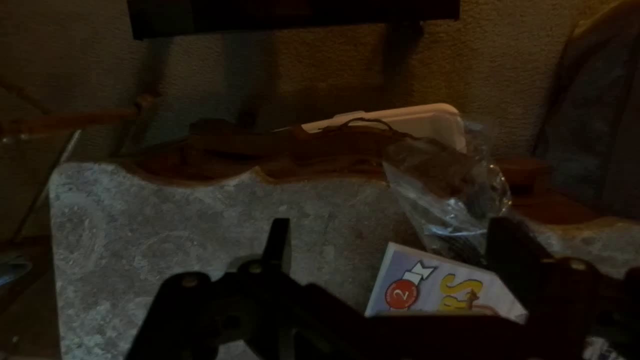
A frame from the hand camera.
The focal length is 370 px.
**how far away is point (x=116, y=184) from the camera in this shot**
Approx. 12.7in

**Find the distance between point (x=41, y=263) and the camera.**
Approx. 36.5in

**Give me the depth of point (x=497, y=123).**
Approx. 32.0in

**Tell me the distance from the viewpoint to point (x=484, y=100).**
Approx. 31.8in

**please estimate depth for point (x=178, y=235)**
Approx. 12.9in

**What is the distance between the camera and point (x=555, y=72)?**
Approx. 30.5in

